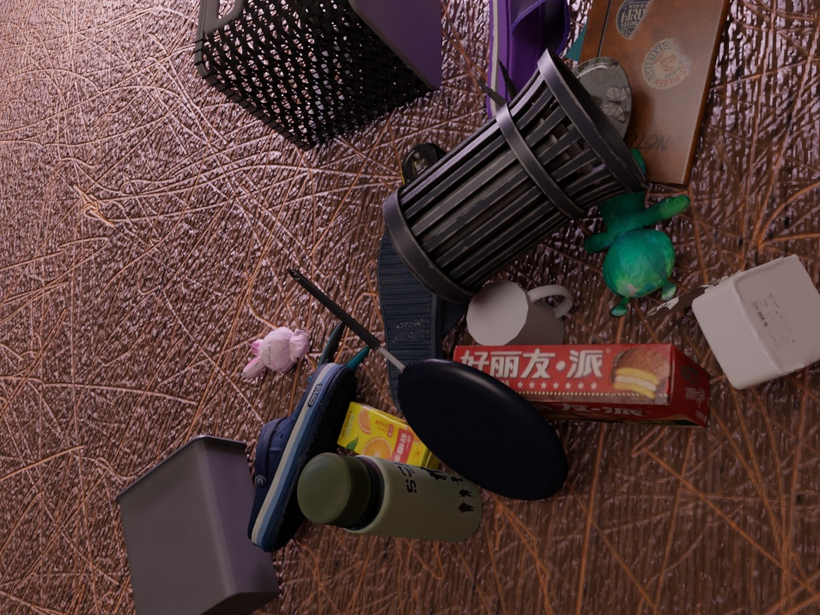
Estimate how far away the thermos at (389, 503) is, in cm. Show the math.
Edge pixels: (296, 488), (482, 506)
Physical span parallel to the image plane ≈ 19.3 cm
Span in pixels = √((482 − 296)² + (506 − 488)²) = 187 px
Focal length ≈ 790 px
Depth = focal length × physical span ÷ span in pixels = 790 × 19.3 ÷ 187 = 81.5 cm
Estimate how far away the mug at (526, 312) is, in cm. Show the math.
Edge pixels: (468, 307), (572, 307)
Physical span parallel to the image plane ≈ 11.4 cm
Span in pixels = 572 − 468 = 104 px
Depth = focal length × physical span ÷ span in pixels = 790 × 11.4 ÷ 104 = 86.6 cm
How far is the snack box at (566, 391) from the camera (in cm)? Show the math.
Edge pixels: (453, 360), (707, 373)
Physical span parallel to the image plane ≈ 25.7 cm
Span in pixels = √((707 − 453)² + (373 − 360)²) = 254 px
Depth = focal length × physical span ÷ span in pixels = 790 × 25.7 ÷ 254 = 79.9 cm
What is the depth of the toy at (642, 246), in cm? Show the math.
Edge pixels: (625, 193), (625, 314)
Physical span parallel to the image plane ≈ 12.8 cm
Span in pixels = 314 − 193 = 121 px
Depth = focal length × physical span ÷ span in pixels = 790 × 12.8 ÷ 121 = 83.6 cm
